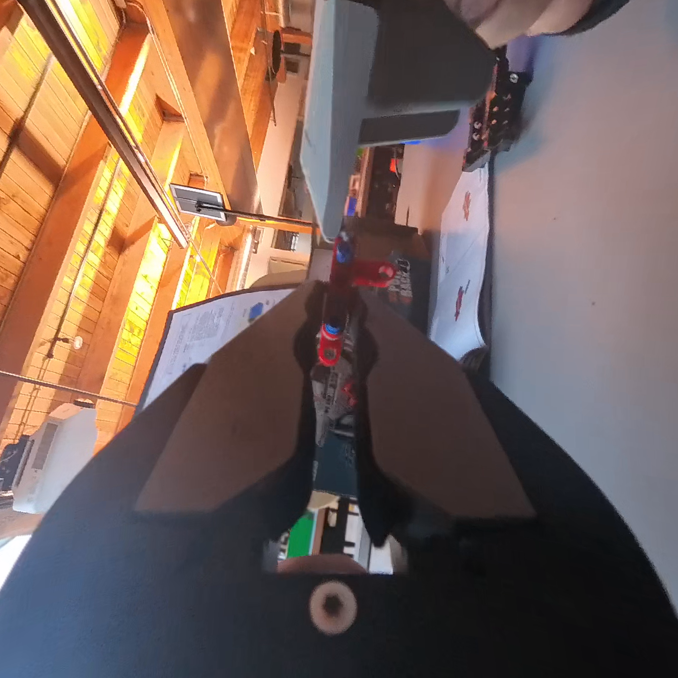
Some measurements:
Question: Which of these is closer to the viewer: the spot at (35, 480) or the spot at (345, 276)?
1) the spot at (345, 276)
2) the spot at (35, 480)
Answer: 1

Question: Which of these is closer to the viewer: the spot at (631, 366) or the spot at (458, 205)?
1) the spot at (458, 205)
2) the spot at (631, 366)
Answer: 2

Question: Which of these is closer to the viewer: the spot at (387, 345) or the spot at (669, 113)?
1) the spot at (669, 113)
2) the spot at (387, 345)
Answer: 2

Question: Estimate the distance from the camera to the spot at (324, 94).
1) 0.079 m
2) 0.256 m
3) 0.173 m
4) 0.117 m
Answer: 4

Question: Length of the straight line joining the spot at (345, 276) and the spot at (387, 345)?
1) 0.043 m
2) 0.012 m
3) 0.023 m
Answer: 1

